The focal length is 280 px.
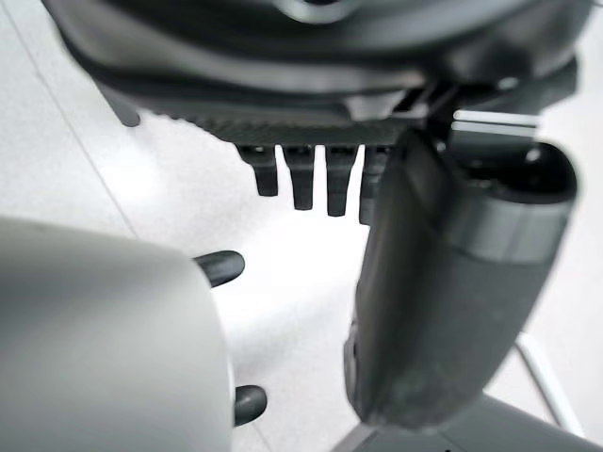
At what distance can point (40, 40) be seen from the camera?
0.502 meters

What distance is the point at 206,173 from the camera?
0.566 metres

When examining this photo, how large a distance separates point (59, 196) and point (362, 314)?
61.8 cm

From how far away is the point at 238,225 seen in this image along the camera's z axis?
1.884 ft

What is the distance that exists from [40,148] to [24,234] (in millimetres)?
435

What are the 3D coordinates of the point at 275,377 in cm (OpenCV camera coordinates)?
(-7.8, 28.2, 56.0)

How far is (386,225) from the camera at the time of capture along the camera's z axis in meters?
0.062

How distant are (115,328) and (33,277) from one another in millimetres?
54

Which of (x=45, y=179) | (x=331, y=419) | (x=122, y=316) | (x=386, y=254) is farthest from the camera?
(x=331, y=419)

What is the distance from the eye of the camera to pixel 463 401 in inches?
2.72

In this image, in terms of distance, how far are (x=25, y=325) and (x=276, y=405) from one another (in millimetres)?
505

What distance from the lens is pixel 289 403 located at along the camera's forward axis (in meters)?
0.562

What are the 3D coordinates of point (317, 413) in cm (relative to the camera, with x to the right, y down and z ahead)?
(0.4, 36.4, 57.5)

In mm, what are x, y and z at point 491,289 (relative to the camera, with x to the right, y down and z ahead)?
(31, 10, 51)

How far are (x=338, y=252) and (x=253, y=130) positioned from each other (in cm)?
55.8

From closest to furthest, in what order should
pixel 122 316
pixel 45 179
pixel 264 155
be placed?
pixel 264 155 → pixel 122 316 → pixel 45 179

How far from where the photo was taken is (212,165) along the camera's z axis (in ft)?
1.872

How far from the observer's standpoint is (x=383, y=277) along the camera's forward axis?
64mm

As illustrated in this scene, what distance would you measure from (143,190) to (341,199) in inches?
19.33

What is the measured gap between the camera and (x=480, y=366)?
0.204 ft

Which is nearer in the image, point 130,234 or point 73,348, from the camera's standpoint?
point 73,348

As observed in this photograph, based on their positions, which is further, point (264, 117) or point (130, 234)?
point (130, 234)

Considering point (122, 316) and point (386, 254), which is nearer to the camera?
point (386, 254)
